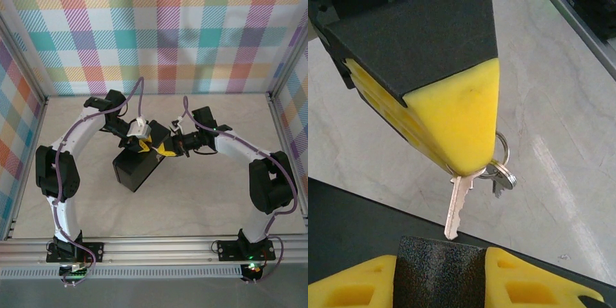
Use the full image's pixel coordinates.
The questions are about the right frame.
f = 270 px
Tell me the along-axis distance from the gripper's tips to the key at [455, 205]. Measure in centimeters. 1.2 centimeters
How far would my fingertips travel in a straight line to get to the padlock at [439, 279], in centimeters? 0.8 centimeters
